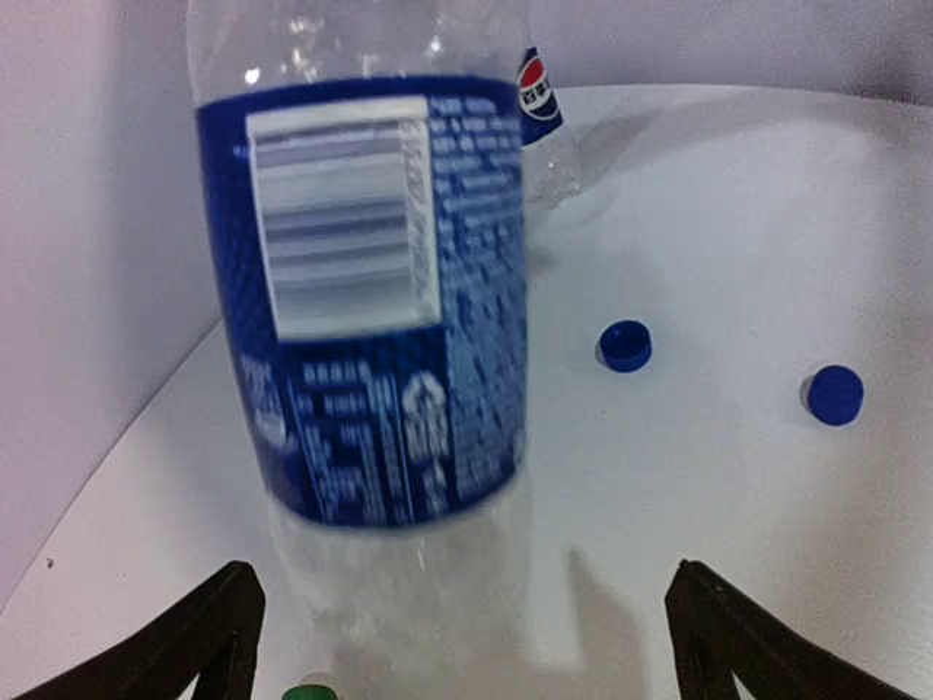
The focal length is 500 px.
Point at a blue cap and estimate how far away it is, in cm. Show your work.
Pixel: (627, 339)
Opposite edges: (600, 351), (650, 341)
Size in the image = sqrt((650 - 600)^2 + (351 - 341)^2) = 51 px
Actual size ≈ 3.0 cm
Depth = focal length * actual size / size in the image = 500 * 3.0 / 51 = 29.4 cm
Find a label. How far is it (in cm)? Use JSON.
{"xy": [543, 117], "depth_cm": 35.4}
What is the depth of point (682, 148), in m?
0.398
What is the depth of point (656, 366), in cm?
26.9
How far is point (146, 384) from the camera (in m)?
0.512
